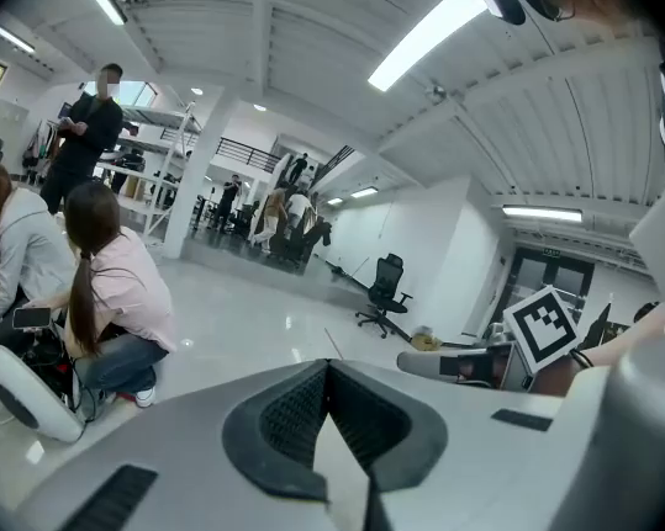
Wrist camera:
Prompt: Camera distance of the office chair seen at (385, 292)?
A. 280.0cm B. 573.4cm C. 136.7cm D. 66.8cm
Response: A

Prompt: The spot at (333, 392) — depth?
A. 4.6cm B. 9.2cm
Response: B

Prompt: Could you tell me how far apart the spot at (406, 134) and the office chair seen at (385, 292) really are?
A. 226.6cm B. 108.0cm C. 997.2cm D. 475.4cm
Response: A

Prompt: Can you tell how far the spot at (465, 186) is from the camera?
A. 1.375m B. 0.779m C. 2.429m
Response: C

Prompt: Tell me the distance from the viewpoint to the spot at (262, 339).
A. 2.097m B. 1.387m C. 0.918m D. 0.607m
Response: B

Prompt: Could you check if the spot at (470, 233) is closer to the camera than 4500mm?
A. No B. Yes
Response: B

